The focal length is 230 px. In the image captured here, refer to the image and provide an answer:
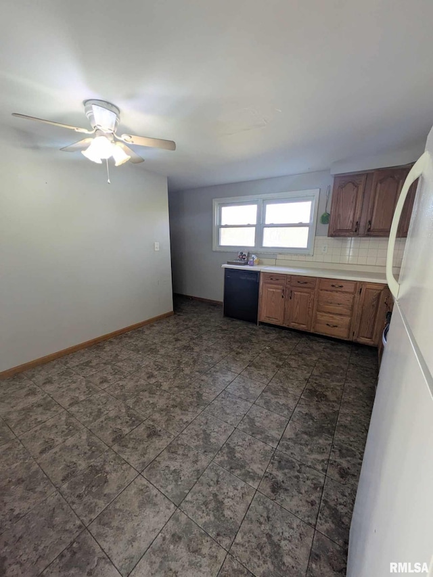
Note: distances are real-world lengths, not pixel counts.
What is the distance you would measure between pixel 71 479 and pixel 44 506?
0.15 metres

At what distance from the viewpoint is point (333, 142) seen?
7.68ft

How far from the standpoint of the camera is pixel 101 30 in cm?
114

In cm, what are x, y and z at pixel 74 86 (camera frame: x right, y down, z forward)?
(-98, -138, 155)

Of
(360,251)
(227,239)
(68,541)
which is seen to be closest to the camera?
(68,541)

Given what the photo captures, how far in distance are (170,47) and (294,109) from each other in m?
1.03

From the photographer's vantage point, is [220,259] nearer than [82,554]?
No

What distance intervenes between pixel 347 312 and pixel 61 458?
10.3 feet

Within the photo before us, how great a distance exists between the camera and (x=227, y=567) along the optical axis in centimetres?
99

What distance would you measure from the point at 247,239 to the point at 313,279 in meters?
1.56

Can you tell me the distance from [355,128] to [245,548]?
3.07 meters

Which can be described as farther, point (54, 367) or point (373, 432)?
point (54, 367)

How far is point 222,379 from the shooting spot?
7.53 ft

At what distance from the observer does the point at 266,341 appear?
310cm

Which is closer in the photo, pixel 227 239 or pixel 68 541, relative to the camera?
pixel 68 541

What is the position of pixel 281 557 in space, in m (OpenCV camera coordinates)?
(0.30, 1.23, 1.03)

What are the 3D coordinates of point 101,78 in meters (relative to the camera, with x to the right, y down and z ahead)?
(-0.74, -1.36, 1.46)

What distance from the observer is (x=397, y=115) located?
183cm

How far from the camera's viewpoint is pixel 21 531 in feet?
3.64

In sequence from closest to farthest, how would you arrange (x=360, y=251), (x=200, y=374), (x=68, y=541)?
(x=68, y=541)
(x=200, y=374)
(x=360, y=251)

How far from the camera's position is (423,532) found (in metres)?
0.29

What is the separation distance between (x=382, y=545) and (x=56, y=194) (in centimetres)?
328

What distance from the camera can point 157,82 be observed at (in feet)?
4.93
